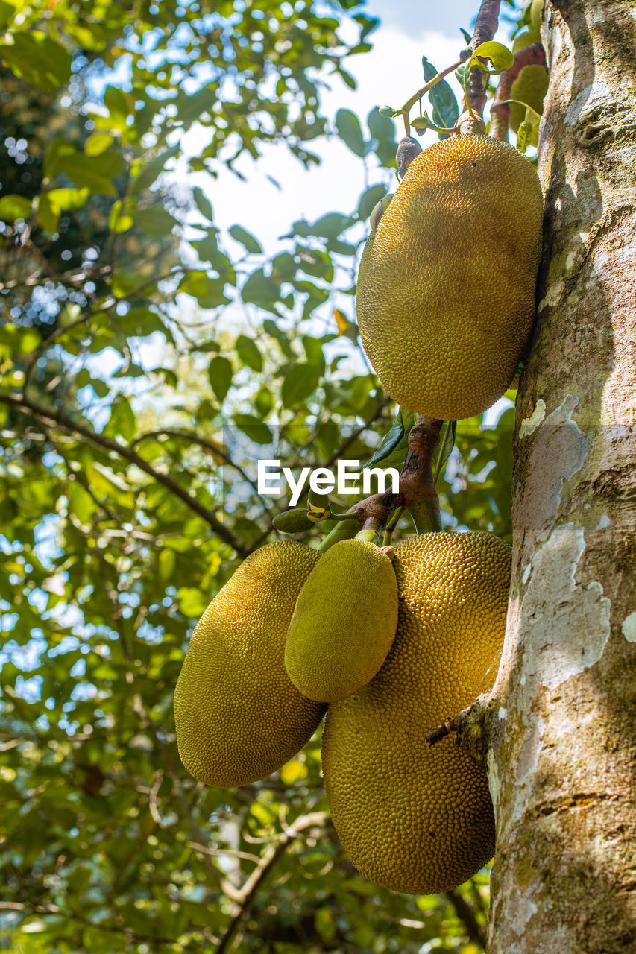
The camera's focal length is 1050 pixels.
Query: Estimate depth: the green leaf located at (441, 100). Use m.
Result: 1.442 meters
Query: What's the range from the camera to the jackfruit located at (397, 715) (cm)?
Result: 113.0 centimeters
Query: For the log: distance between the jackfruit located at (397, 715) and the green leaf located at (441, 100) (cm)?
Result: 84.1 centimeters
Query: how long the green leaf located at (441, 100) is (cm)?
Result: 11.2 centimeters
